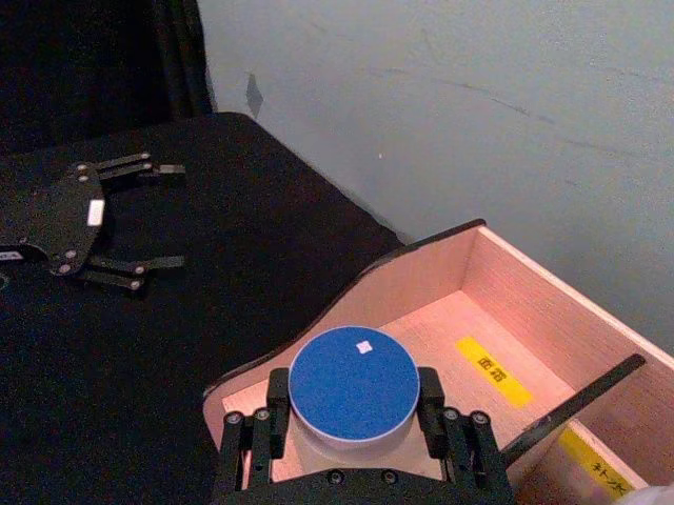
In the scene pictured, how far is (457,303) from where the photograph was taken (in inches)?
10.92

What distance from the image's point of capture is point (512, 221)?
33.4cm

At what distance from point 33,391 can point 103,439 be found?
80 mm

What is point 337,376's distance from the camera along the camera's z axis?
15.0cm

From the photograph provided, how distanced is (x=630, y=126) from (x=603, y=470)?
188 millimetres

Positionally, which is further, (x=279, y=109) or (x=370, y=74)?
(x=279, y=109)

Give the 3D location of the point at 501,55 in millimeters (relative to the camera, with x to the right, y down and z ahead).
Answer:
(117, -138, 288)

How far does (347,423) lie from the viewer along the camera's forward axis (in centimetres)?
14.0

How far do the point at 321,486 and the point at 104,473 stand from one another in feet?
0.802

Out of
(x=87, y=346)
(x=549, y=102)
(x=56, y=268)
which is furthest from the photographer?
(x=87, y=346)

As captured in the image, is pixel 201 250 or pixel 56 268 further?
pixel 201 250

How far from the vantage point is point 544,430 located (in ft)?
0.525

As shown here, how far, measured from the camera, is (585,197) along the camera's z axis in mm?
275

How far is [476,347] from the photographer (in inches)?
9.81

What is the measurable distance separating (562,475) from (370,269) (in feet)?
0.422

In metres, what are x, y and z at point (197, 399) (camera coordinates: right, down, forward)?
(-0.105, 0.112, 0.316)

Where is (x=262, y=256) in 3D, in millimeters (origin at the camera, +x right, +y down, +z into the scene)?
(-77, 4, 447)

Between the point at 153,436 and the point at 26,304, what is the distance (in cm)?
20.7

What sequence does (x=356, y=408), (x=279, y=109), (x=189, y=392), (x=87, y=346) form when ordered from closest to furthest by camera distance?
(x=356, y=408) < (x=189, y=392) < (x=87, y=346) < (x=279, y=109)

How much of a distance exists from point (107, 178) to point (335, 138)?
0.300 metres

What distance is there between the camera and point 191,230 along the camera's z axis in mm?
480

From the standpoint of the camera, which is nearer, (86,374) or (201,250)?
(86,374)

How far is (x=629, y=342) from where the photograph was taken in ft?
0.619
